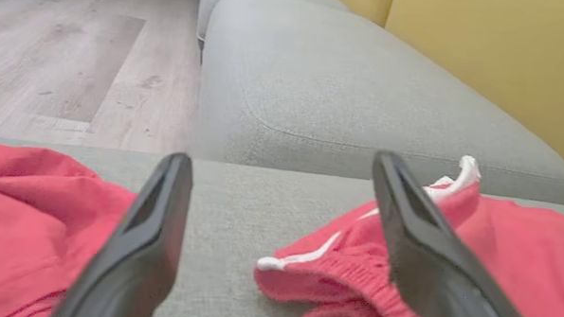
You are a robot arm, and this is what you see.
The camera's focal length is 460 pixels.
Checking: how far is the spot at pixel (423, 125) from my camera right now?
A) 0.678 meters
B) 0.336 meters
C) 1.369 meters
A
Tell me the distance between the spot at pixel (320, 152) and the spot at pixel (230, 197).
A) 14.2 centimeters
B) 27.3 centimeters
B
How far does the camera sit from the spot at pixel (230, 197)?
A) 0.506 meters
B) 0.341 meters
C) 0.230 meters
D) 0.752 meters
B
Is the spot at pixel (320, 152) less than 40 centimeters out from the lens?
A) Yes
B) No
B
